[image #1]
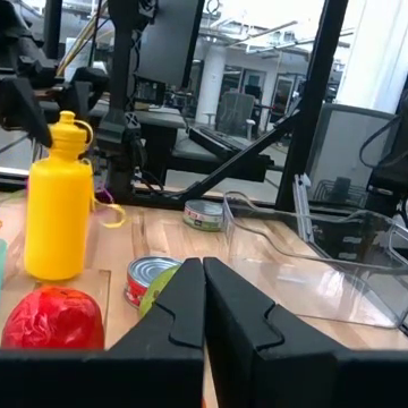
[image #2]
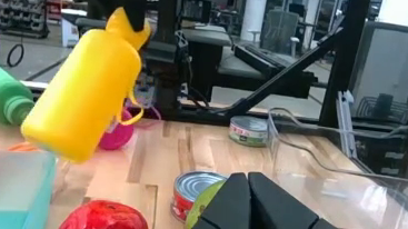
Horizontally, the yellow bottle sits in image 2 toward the left.
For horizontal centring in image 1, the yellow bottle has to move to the right.
